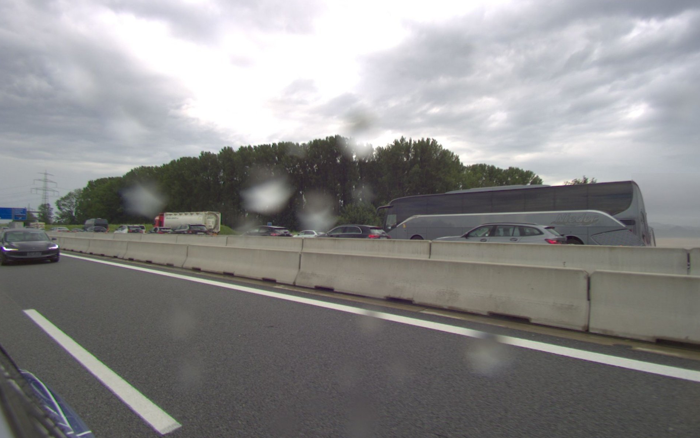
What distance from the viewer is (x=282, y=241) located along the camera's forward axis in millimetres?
16374

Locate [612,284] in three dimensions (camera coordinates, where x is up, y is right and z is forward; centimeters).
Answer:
(-84, 348, 493)

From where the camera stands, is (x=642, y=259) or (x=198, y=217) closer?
(x=642, y=259)

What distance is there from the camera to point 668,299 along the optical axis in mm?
4563

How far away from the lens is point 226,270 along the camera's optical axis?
10.9 m

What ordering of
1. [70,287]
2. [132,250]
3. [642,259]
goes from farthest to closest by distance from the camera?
[132,250]
[70,287]
[642,259]

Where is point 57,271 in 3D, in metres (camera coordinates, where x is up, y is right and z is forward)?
(-1.75, -10.09, 12.53)

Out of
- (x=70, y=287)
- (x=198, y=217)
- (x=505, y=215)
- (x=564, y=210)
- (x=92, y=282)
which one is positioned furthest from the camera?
(x=198, y=217)

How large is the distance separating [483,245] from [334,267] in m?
4.77

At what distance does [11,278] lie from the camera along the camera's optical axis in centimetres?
1082

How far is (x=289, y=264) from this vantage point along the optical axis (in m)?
9.22

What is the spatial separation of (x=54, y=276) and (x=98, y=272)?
1189 millimetres

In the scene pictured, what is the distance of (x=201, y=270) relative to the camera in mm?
11871

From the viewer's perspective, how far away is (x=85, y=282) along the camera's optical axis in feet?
32.7

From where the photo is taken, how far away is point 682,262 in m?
7.76

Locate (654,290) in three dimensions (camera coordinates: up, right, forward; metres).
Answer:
(-0.87, 3.82, 4.67)

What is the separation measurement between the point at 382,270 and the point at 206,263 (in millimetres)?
6949

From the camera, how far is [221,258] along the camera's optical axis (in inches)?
446

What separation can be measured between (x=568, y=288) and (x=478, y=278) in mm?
1300

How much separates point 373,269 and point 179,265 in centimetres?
849

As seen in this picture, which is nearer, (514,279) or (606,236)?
(514,279)

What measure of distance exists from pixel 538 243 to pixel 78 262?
1808cm
